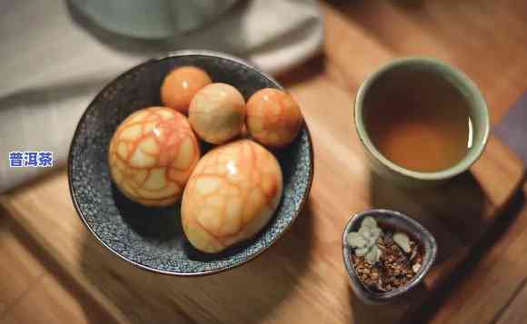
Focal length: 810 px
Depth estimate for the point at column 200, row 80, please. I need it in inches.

~15.5 in

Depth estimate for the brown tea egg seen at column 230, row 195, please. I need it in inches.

~14.2 in

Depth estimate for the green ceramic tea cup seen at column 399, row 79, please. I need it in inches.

~15.8 in

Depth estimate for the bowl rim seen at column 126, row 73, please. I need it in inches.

~15.7 in

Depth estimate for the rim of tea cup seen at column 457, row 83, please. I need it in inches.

~15.5 in

